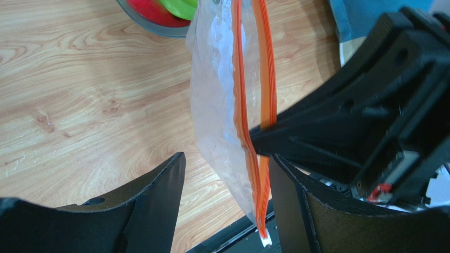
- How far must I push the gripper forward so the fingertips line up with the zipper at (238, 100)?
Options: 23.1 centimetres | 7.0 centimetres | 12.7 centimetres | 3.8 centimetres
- 3.8 centimetres
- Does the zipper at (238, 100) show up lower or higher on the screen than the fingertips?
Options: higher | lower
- higher
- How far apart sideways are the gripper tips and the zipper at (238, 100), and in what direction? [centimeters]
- 0.8 centimetres to the right
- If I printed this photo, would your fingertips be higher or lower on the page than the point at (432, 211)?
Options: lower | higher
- higher
